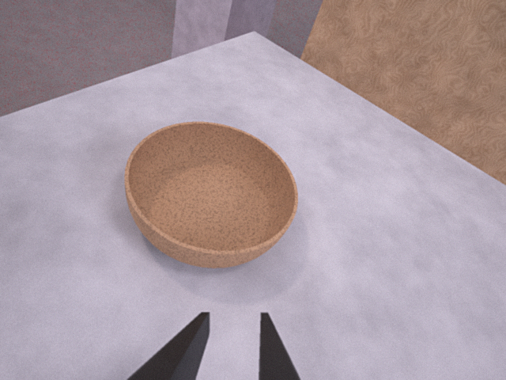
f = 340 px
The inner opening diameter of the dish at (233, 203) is 11.1 centimeters.
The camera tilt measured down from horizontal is 46 degrees.
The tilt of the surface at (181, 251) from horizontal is 87 degrees.
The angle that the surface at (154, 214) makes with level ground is 0 degrees.
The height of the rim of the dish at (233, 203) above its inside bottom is 3.1 centimeters.
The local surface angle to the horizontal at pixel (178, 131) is 88 degrees.
